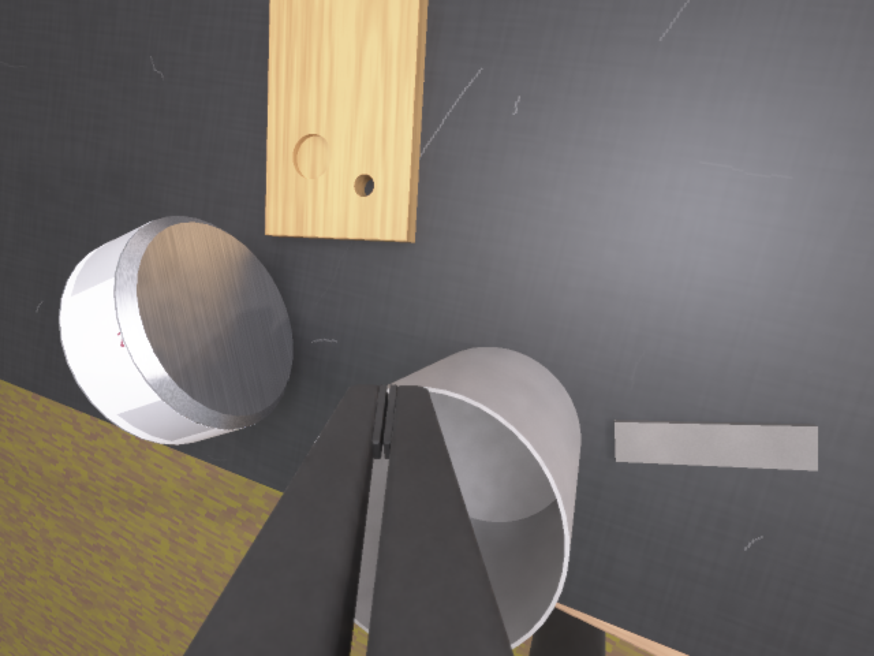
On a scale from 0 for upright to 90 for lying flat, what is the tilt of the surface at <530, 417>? 0 deg
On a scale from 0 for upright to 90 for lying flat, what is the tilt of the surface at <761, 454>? 90 deg
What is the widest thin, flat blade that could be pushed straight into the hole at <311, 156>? 1.9 cm
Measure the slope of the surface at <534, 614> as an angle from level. 89 deg
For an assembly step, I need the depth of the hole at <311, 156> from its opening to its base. 0.3 cm
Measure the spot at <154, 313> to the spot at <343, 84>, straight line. 11.7 cm
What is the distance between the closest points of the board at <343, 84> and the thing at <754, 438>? 10.7 cm
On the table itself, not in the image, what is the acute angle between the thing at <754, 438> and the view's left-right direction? 4 deg
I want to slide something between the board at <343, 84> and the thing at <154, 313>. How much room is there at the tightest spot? 1.0 cm
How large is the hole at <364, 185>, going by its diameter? 0.9 cm
